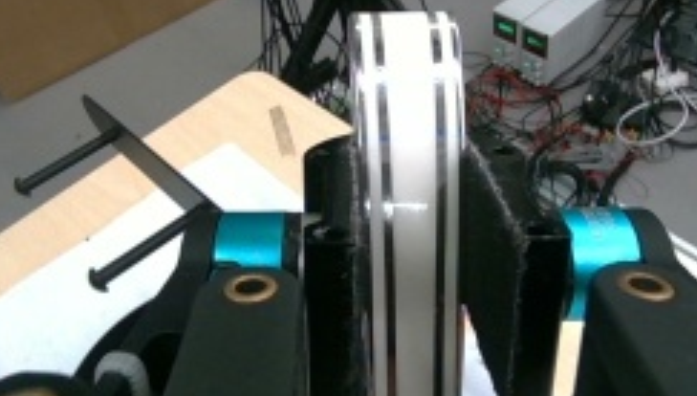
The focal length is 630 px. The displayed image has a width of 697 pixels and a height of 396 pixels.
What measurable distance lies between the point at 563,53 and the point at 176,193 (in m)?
1.295

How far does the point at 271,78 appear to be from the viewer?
1.927 ft

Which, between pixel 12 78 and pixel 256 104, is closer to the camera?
pixel 256 104

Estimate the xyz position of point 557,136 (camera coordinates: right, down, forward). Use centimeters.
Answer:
(43.1, -12.8, 128.4)

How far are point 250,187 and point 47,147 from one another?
51.76 inches

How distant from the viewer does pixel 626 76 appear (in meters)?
1.354

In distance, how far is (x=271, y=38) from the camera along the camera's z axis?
1263 mm

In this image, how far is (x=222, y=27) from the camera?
1.821 m

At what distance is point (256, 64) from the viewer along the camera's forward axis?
64.58 inches

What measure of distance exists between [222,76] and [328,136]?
1213 mm

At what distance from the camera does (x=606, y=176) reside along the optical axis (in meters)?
1.207

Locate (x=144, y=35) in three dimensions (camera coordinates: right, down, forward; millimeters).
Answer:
(-613, -489, 1846)

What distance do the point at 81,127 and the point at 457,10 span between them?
1050mm

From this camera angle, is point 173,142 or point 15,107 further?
point 15,107

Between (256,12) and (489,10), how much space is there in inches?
26.69

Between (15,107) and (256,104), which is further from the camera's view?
(15,107)

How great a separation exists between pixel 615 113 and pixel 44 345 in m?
1.191

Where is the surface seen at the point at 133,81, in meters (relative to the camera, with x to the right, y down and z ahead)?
(-0.599, -0.324, 1.715)

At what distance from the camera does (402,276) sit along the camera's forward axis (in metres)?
0.091

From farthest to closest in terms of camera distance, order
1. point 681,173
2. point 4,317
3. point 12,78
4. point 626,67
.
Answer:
point 12,78, point 626,67, point 681,173, point 4,317

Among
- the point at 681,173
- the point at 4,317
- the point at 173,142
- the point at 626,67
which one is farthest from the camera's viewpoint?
the point at 626,67

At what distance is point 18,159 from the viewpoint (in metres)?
1.564

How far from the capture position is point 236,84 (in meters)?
0.589
